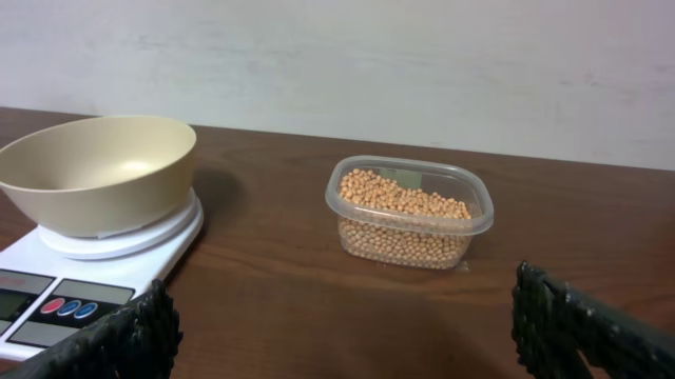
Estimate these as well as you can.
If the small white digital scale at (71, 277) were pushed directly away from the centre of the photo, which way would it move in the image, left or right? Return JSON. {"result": "left"}
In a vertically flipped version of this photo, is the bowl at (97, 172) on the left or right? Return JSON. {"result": "left"}
